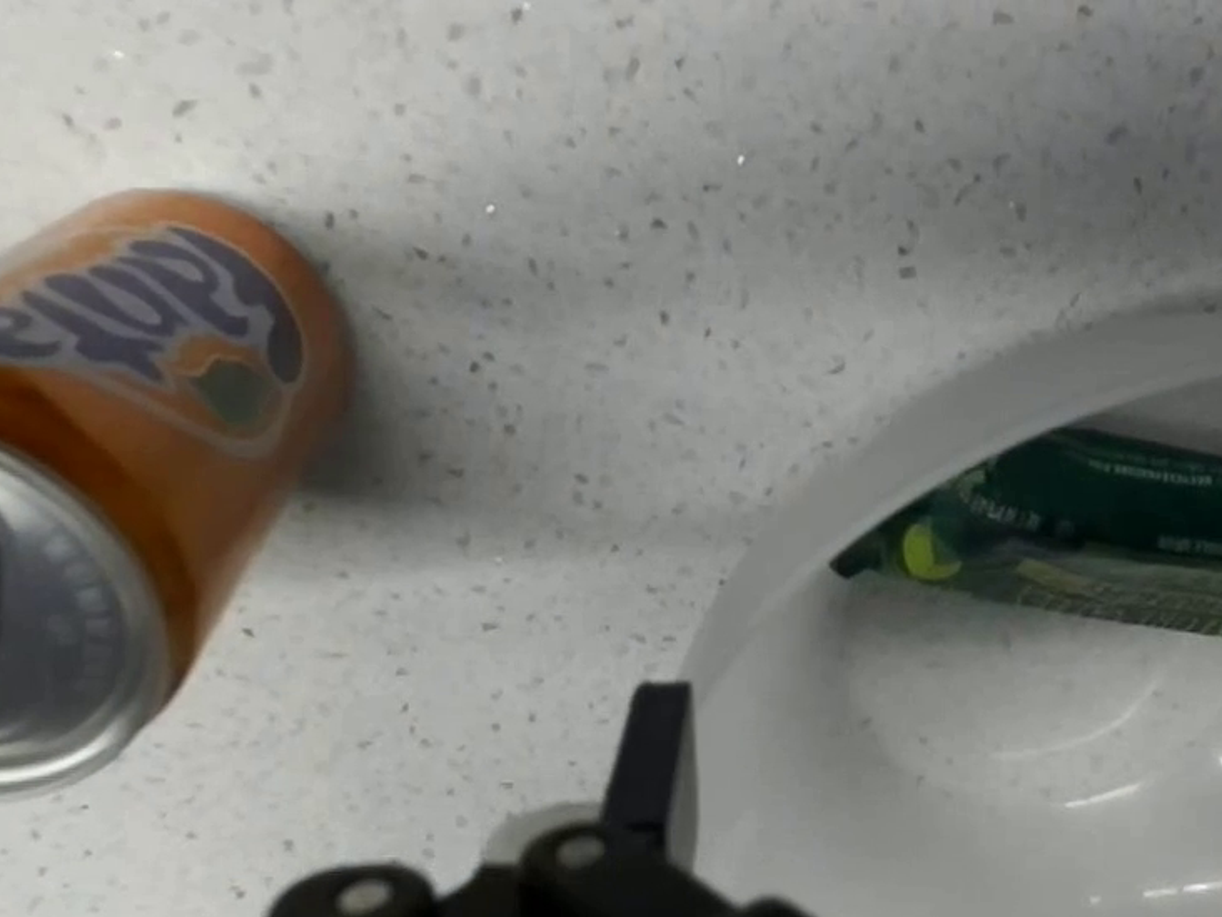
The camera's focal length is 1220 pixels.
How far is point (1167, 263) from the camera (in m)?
0.25
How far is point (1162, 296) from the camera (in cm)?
25.2
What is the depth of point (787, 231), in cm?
23.7
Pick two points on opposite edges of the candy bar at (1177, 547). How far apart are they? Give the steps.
True size ≈ 3.8 cm
Opposite edges: (1164, 628), (1194, 451)
Apparent size = √((1194 − 1164)² + (628 − 451)²) = 180 px
